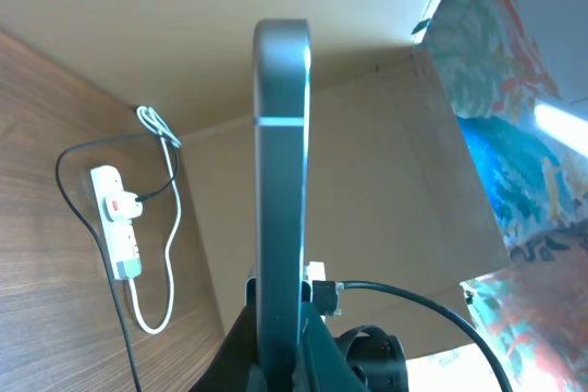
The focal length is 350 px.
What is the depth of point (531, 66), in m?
2.261
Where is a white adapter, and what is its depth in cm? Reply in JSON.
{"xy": [120, 208], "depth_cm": 59.1}
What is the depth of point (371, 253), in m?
0.930
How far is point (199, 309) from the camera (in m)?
0.883
